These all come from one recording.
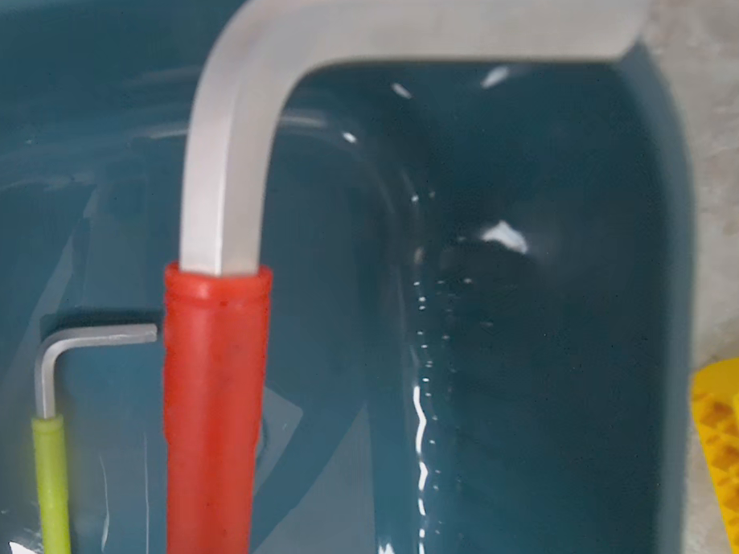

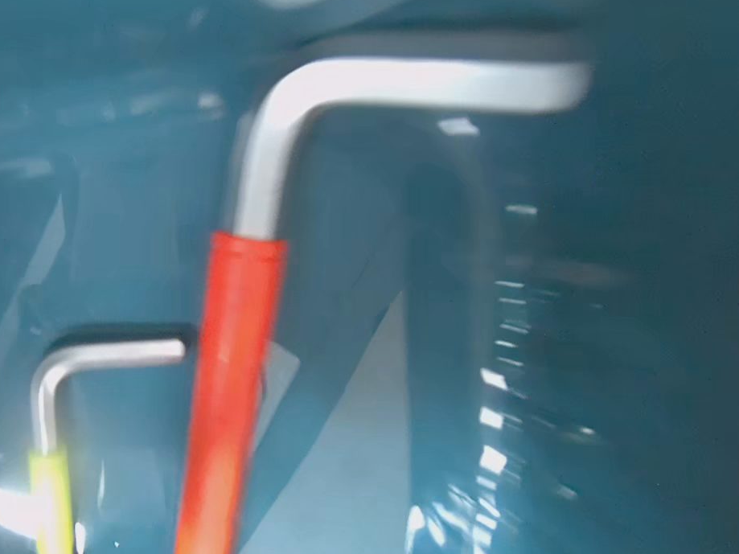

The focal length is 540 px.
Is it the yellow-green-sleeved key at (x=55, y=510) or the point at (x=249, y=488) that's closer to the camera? the yellow-green-sleeved key at (x=55, y=510)
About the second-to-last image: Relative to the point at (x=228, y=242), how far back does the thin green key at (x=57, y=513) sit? 6.5 centimetres
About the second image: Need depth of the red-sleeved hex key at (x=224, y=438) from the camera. 10.8 centimetres
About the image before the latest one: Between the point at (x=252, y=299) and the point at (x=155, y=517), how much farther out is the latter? 7.8 centimetres
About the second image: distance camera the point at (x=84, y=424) 10.7 centimetres
